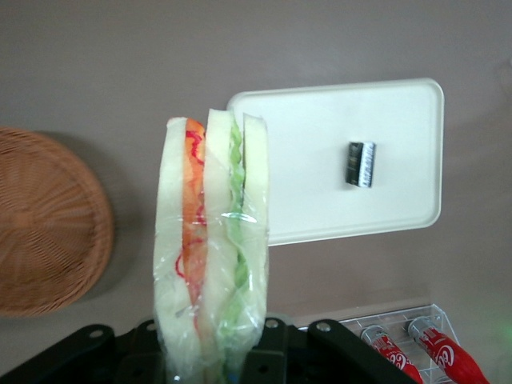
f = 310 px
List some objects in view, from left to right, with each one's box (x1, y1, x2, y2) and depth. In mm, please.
- brown wicker basket: [0, 127, 114, 316], 506 mm
- white tray: [228, 79, 444, 246], 534 mm
- clear plastic container: [339, 304, 459, 384], 621 mm
- black and silver battery: [346, 142, 376, 188], 517 mm
- red Coca-Cola bottle: [361, 326, 423, 384], 595 mm
- red Coca-Cola bottle: [408, 317, 490, 384], 512 mm

